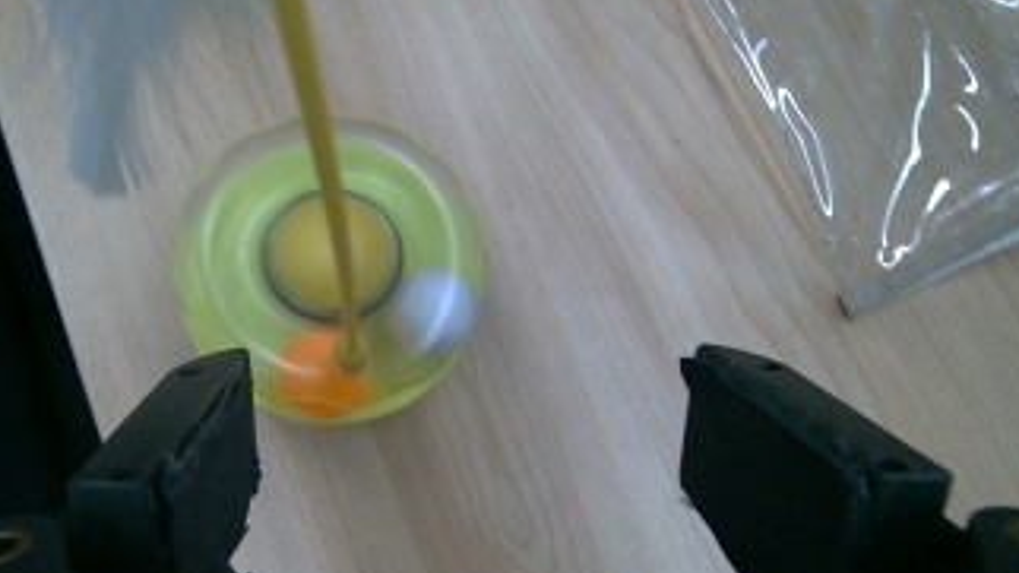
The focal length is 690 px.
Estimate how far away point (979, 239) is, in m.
0.268
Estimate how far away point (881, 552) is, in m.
0.066
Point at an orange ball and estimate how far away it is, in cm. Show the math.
Pixel: (324, 390)
Edge pixels: (280, 373), (368, 373)
Size in the image = 368 - 280 = 88 px
Physical size: about 2.6 cm
Distance from the camera = focal length * physical size / size in the image = 690 * 2.6 / 88 = 20.4 cm
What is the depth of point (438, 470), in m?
0.230
